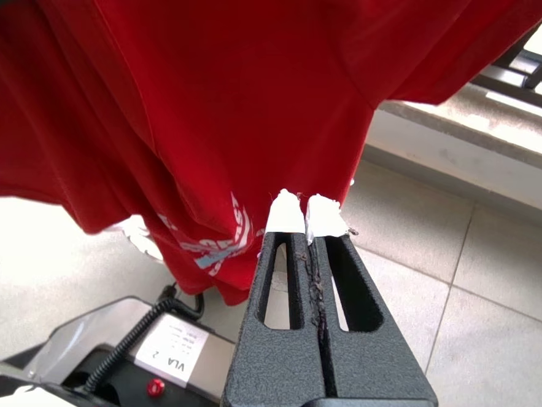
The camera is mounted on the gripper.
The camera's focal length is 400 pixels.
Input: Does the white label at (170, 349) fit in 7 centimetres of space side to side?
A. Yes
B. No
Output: B
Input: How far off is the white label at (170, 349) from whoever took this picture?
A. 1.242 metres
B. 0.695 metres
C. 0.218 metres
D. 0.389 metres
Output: B
